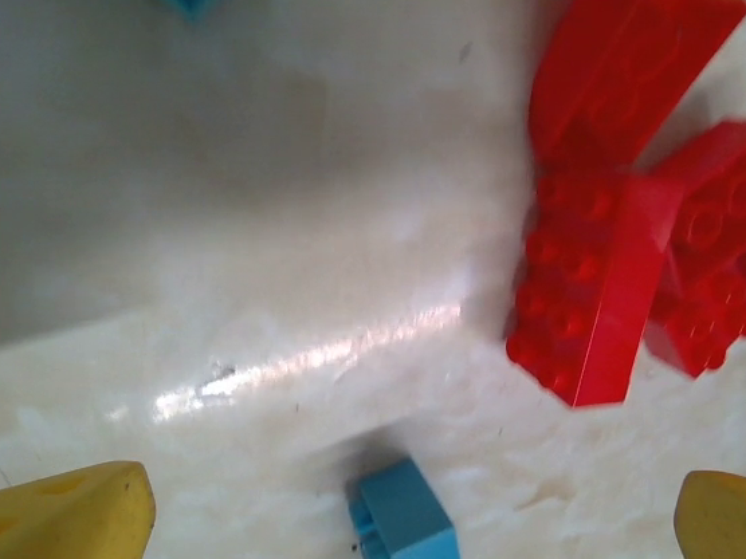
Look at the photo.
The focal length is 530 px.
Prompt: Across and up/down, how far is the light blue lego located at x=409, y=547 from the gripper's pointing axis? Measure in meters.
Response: left: 0.001 meters, then down: 0.048 meters

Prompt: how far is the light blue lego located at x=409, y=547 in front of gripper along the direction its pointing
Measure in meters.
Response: 0.027 meters

